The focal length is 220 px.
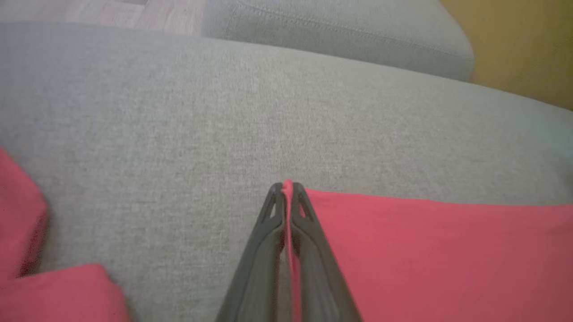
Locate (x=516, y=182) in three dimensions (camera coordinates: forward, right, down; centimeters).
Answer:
(17.3, 19.2, 1.0)

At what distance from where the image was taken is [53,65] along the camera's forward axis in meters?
0.138

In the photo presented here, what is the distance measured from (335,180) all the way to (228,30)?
32.3 cm

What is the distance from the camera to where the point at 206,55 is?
17.8 centimetres

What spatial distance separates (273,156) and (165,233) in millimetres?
70

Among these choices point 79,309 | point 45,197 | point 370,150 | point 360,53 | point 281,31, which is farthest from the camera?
point 360,53

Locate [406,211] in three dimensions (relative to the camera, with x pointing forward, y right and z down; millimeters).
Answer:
(133, 74, 25)

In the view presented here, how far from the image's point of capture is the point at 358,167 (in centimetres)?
14.3

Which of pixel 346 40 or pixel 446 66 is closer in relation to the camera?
pixel 346 40

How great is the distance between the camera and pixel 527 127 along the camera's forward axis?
237 millimetres

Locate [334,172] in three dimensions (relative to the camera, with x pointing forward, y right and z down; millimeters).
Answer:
(137, 30, 1)

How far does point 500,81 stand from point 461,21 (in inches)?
7.40

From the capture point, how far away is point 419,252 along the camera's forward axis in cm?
12.0

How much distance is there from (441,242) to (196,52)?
0.222 m

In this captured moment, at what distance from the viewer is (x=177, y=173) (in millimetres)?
116

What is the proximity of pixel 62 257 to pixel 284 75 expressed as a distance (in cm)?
17.7

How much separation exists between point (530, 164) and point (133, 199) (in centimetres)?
31.7

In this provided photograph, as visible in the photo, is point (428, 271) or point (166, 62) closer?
point (428, 271)

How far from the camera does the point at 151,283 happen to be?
89 millimetres

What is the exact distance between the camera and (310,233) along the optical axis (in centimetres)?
7.6

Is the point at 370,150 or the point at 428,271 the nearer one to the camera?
the point at 428,271

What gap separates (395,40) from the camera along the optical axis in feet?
1.229

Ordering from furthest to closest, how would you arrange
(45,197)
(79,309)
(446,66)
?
(446,66) → (45,197) → (79,309)
